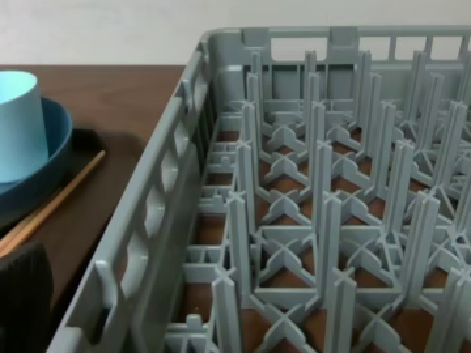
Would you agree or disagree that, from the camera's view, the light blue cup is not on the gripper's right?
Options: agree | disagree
agree
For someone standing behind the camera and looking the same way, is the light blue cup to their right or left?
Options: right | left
left
